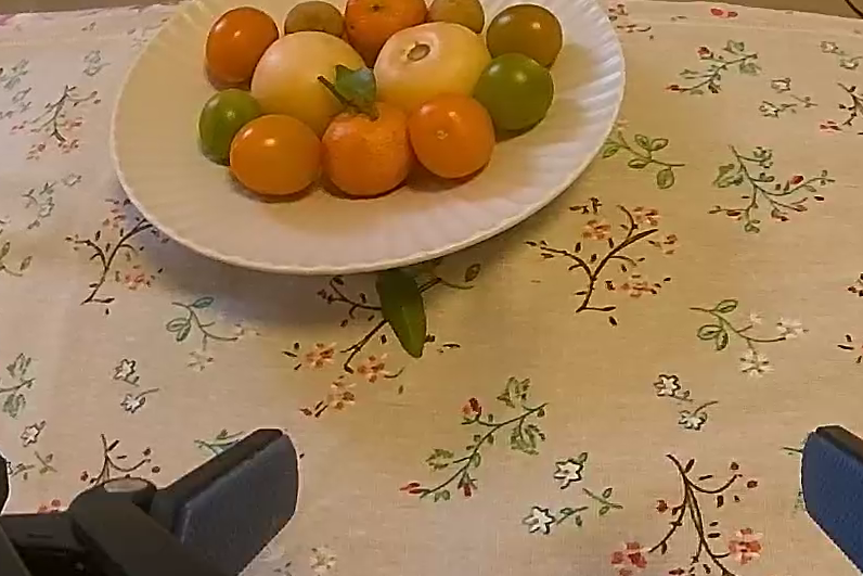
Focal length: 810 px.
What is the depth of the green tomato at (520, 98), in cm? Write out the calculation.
Physical size ≈ 3.0 cm
Opposite edges: (494, 58), (537, 123)
Size in the image = √((537 − 494)² + (123 − 58)²) = 78 px
Depth = focal length × physical size ÷ size in the image = 810 × 3.0 ÷ 78 = 31.2 cm
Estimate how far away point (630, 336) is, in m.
0.279
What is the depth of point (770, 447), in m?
0.251
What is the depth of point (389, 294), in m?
0.290
